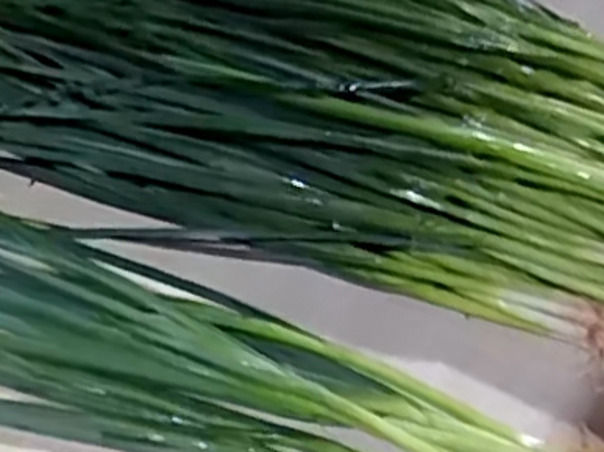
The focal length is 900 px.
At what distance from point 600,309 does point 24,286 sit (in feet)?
1.391

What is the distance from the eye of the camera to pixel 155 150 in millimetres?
726

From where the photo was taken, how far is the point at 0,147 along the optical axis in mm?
755

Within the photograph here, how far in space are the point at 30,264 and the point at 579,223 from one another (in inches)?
16.13

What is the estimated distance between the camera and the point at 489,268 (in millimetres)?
678

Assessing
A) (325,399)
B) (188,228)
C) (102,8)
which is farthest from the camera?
(102,8)

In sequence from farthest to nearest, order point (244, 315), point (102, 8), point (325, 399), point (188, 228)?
point (102, 8) → point (188, 228) → point (244, 315) → point (325, 399)

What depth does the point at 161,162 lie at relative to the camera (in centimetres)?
72.4

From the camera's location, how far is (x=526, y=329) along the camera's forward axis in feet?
2.230

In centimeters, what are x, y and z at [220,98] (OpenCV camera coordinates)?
(-6.6, -10.3, 73.9)

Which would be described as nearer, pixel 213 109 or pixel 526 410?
pixel 526 410

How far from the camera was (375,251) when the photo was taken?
698 millimetres

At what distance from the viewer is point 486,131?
682 millimetres

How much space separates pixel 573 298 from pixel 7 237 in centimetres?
43.4

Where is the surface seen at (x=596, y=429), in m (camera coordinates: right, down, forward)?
(0.217, 0.150, 0.659)

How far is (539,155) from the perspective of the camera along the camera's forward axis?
26.22 inches

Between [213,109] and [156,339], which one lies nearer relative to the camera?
[156,339]

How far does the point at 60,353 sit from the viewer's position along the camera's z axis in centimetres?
62.9

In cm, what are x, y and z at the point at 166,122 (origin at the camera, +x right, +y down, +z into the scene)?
(-11.1, -8.4, 73.6)

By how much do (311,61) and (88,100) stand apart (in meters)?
0.189

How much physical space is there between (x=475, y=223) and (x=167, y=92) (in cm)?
27.5

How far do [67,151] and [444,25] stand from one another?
32.4 cm

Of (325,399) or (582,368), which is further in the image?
(582,368)
